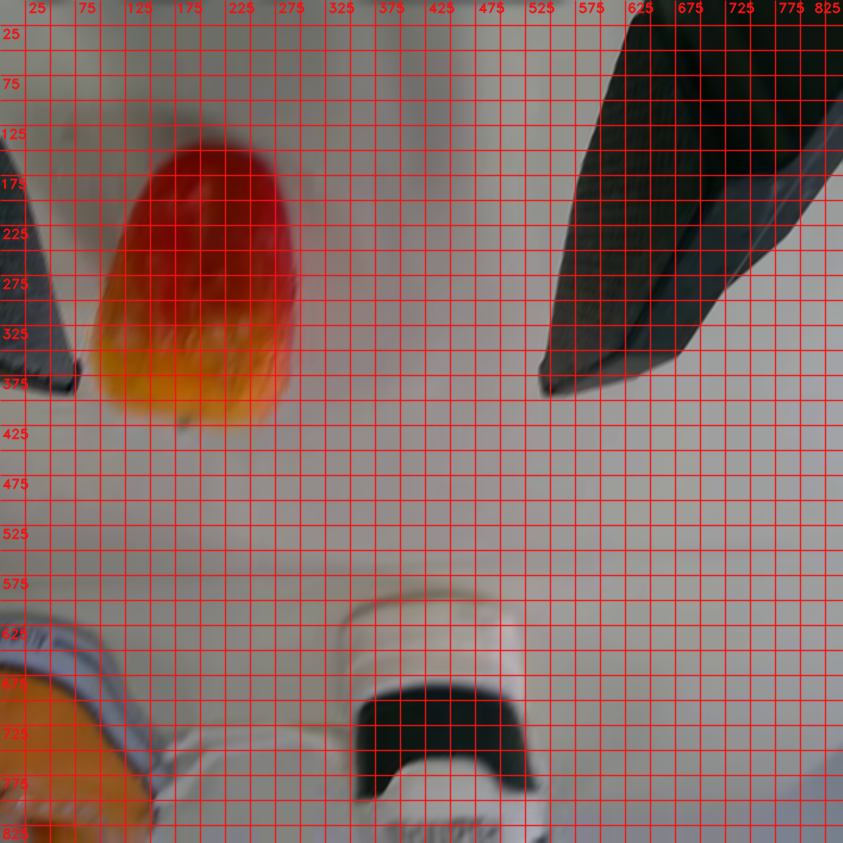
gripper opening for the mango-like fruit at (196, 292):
4.4 cm
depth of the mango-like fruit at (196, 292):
15.5 cm
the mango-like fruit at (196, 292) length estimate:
6.9 cm
